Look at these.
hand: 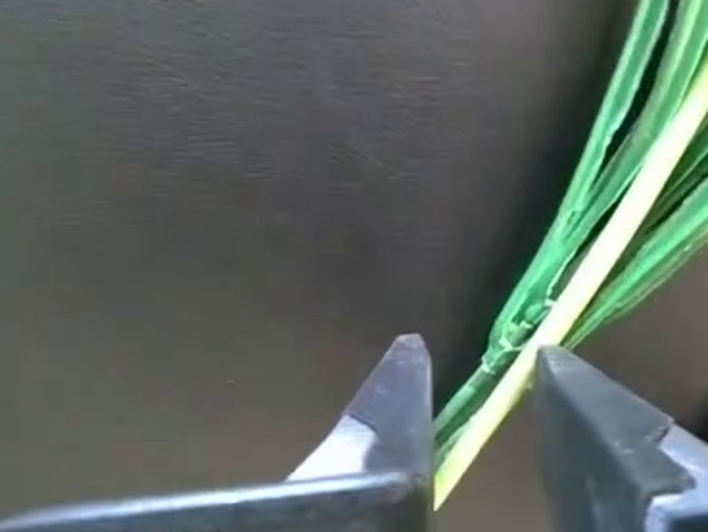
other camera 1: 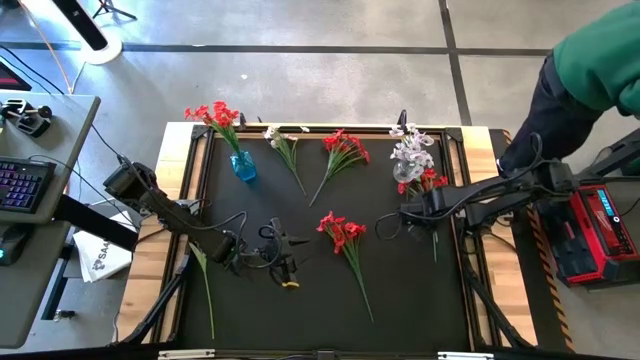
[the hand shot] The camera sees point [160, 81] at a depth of 10.7 centimeters.
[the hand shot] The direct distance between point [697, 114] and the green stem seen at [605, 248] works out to 2.8 centimeters.
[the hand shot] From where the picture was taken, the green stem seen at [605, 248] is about 10.8 centimeters away.
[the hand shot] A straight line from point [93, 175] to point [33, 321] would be 3.0 centimeters long.
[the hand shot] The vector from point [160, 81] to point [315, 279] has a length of 4.3 centimeters.
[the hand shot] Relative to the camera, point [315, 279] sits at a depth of 12.3 centimeters.
